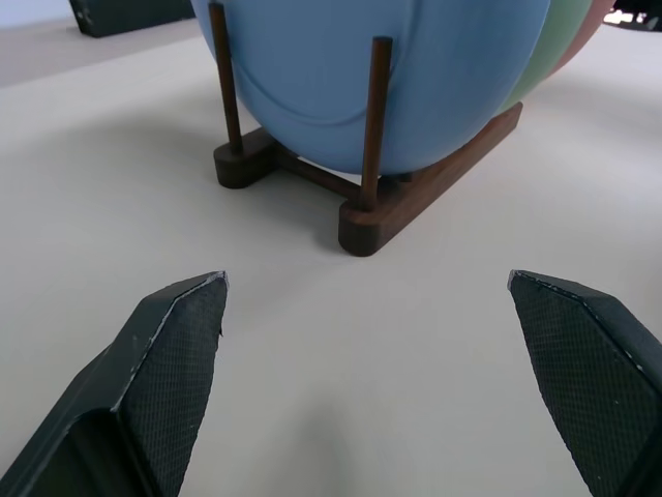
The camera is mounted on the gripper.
is pixel 362,294 more distant from the lens than pixel 359,30
Write 1 for yes and 0 for no.
1
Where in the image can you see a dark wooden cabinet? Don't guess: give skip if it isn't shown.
skip
At which pixel can you see a blue plate, and how far away, in millimeters? Don't guess: give skip if it isn't shown.
310,72, 164mm
